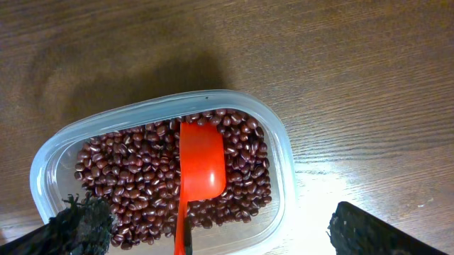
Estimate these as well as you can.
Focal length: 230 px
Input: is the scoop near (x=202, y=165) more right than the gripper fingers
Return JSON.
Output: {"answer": false}
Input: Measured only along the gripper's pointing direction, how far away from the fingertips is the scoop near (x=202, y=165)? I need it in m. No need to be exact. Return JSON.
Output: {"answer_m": 0.05}
